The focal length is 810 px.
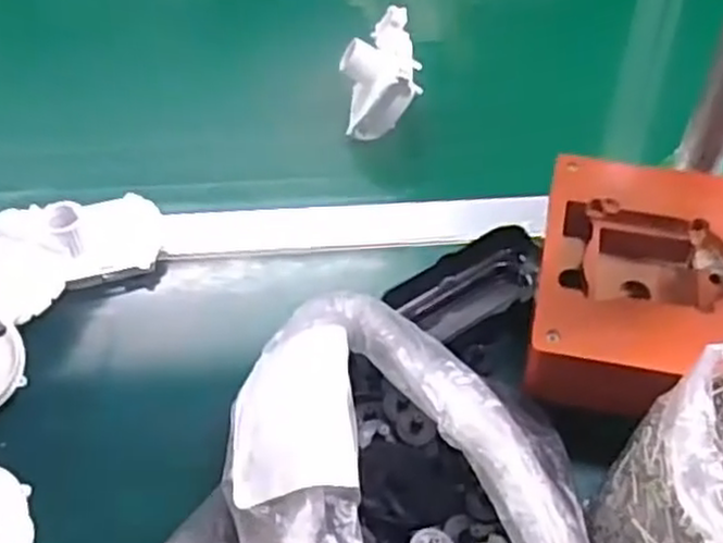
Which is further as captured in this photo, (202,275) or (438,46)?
(438,46)

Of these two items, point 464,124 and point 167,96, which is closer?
point 464,124

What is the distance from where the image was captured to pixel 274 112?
80.21 inches

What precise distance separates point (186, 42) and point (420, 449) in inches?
68.50

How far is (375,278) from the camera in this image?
20.34 inches

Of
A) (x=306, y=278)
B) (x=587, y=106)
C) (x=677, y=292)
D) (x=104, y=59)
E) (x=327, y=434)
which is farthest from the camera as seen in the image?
(x=104, y=59)

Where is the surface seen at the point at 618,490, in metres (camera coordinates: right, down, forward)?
(0.112, 0.095, 0.347)

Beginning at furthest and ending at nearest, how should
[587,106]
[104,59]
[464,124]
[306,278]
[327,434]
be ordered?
[104,59], [464,124], [587,106], [306,278], [327,434]

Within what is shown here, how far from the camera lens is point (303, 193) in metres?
2.06

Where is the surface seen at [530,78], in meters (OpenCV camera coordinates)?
(0.307, -0.351, 1.467)

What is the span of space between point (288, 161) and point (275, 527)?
179.7 centimetres

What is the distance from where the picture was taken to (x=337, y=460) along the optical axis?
13.84 inches

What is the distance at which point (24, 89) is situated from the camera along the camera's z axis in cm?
181.4

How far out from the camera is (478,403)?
14.31 inches

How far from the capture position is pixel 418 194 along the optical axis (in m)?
1.74

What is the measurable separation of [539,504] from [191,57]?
1793 mm

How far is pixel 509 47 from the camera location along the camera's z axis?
1.47 m

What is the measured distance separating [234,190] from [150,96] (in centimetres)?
30.4

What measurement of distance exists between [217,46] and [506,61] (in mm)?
792

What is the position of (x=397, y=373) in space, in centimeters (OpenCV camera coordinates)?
(1.7, 4.8, 37.8)

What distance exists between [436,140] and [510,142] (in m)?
0.16

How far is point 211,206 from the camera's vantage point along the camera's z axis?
6.873 ft

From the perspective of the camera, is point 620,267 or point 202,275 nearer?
point 620,267
